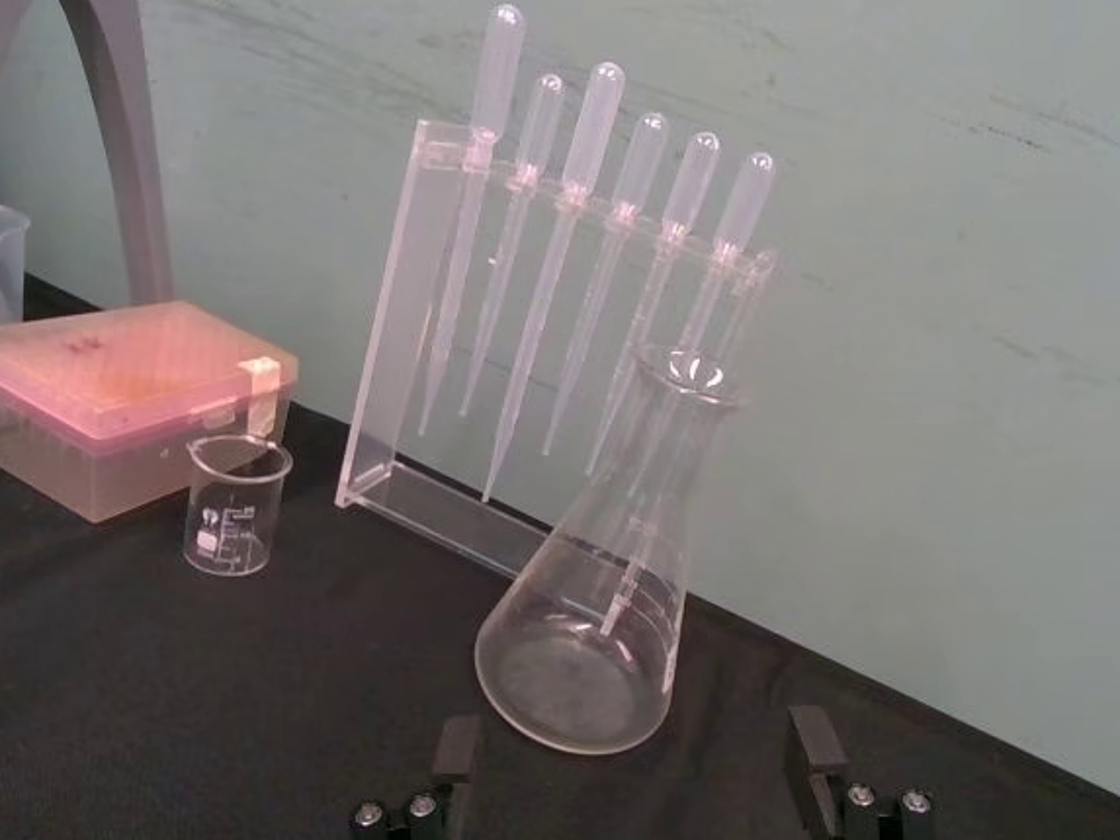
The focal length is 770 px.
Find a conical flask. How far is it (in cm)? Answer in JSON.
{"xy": [575, 651], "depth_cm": 33.4}
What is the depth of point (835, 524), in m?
0.661
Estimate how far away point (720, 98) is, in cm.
57.4
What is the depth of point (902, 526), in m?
0.642
